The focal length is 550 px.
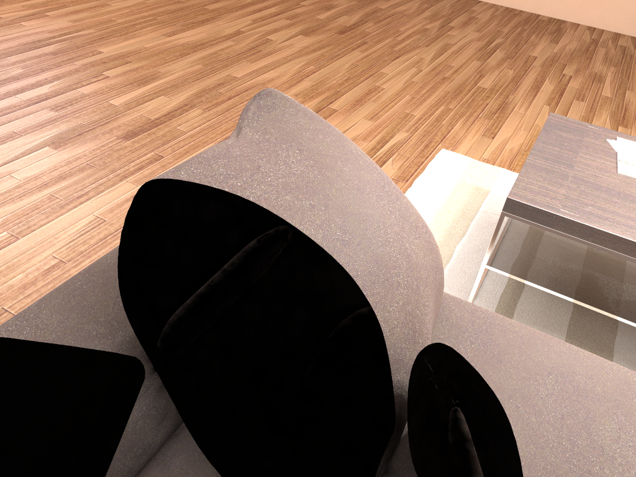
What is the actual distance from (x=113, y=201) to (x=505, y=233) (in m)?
1.68

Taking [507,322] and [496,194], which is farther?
[496,194]

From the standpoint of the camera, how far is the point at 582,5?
5.98m

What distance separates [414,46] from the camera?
15.7 ft

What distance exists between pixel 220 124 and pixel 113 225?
1.09 m

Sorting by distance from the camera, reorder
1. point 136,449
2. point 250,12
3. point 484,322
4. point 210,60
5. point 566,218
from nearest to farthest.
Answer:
point 136,449
point 484,322
point 566,218
point 210,60
point 250,12

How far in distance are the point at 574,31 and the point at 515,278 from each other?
4934mm

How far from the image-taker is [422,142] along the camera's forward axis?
3298 mm

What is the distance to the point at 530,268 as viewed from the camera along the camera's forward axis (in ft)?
6.47

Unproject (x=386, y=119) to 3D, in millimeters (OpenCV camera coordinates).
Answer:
(432, -756, 3502)

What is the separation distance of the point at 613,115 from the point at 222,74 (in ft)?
9.23

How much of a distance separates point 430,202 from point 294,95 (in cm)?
137

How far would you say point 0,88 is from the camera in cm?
325

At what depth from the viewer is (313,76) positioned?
156 inches

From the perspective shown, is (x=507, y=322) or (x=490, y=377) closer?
(x=490, y=377)

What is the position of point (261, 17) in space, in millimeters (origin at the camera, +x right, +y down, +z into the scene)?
(-505, -1984, 4948)

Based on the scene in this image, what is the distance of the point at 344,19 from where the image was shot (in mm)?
5193

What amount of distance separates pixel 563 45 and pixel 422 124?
2.75 meters

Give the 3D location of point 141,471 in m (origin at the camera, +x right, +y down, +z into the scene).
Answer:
(-0.30, 0.40, 0.95)

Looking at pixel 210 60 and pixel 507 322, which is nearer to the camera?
pixel 507 322

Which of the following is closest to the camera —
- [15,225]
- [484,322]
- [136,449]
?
[136,449]

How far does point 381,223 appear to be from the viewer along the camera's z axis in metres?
1.00

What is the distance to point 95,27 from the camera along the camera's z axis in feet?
14.0
